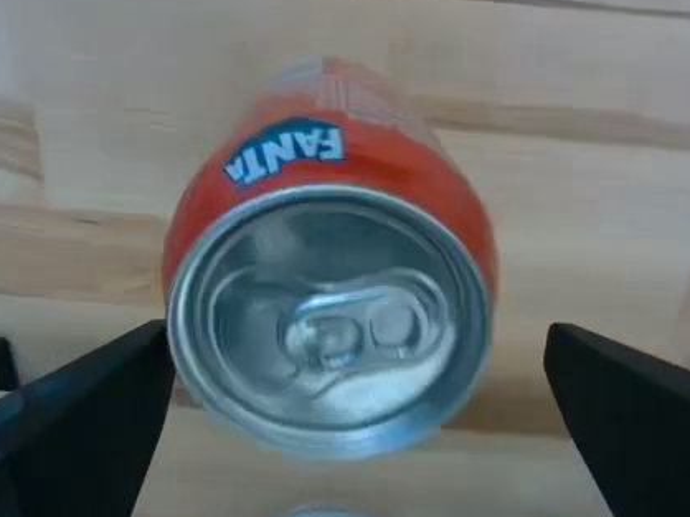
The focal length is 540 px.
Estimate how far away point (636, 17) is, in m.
0.18
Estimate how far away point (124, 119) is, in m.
0.20
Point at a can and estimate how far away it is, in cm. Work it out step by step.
Location: (329, 256)
Endpoints: (203, 167), (471, 389)
Span in the image = sqrt((471 - 203)^2 + (389 - 167)^2) = 348 px
Real span: about 6.2 cm
Distance from the camera = focal length * real span / span in the image = 540 * 6.2 / 348 = 9.6 cm
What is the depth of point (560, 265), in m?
0.22
